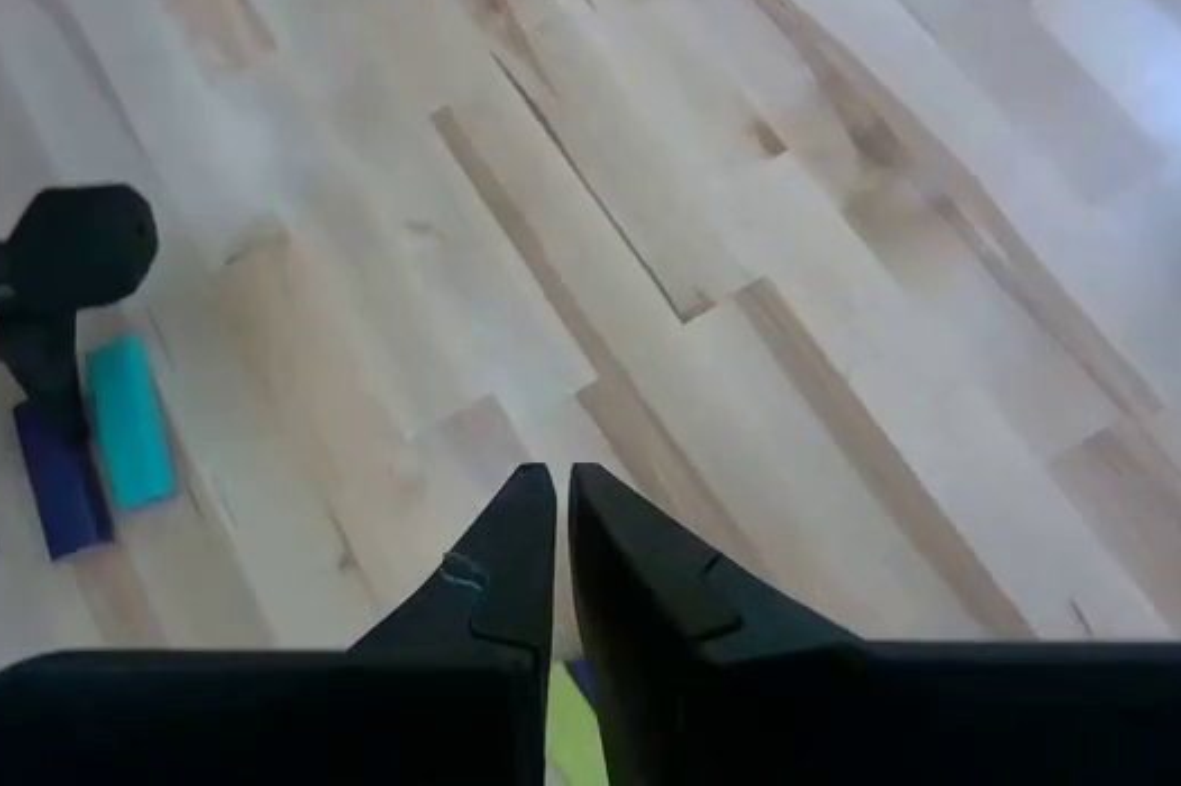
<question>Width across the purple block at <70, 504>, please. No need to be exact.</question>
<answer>About 3 centimetres, judging by the image.</answer>
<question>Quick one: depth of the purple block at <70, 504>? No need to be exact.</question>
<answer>Maybe 32 centimetres.</answer>
